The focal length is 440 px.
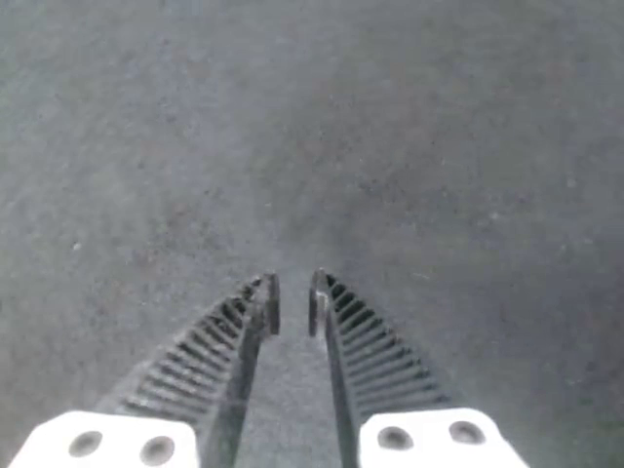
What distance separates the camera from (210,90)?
0.460ft

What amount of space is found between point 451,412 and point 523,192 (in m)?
0.08

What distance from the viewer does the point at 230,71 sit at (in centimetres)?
13.9

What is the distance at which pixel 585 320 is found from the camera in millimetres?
133

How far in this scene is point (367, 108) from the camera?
0.14 meters

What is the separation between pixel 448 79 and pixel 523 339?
0.08 meters

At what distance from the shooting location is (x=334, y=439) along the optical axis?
0.480 feet

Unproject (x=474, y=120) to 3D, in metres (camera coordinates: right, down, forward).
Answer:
(0.050, -0.031, 0.131)

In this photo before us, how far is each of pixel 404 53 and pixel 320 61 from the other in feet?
0.08

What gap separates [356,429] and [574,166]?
101mm

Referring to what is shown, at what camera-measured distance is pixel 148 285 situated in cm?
15.0

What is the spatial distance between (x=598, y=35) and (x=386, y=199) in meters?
0.07

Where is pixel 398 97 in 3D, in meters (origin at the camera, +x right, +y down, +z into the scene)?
(0.028, -0.039, 0.133)

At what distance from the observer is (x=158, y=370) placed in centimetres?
8.8

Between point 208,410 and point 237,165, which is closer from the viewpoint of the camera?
point 208,410

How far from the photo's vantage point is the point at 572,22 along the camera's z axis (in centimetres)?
12.5

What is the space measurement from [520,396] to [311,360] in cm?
6.5

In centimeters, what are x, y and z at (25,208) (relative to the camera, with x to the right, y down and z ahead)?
(-9.7, -0.7, 15.3)

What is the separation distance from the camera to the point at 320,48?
0.441ft

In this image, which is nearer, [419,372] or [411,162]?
[419,372]

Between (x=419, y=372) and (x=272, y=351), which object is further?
(x=272, y=351)
